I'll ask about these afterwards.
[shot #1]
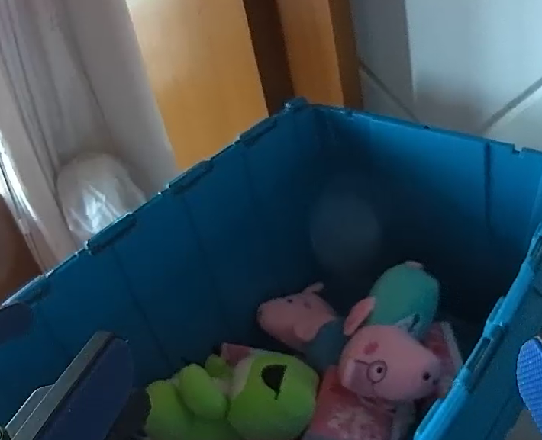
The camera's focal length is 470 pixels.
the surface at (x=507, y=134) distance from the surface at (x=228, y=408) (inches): 22.1
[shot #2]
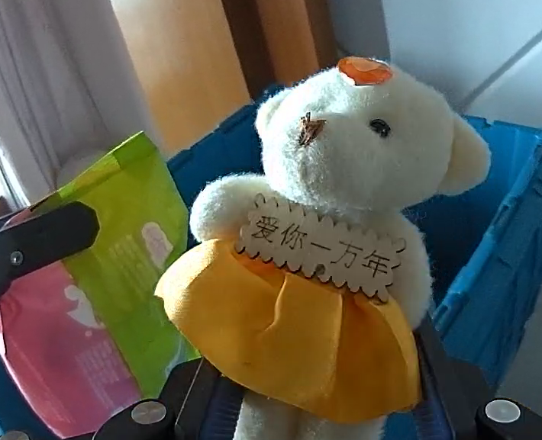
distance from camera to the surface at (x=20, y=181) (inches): 52.2
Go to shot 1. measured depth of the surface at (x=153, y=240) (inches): 20.8
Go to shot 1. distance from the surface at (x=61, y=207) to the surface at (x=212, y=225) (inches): 37.6
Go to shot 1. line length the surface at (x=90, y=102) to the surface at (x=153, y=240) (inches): 44.7
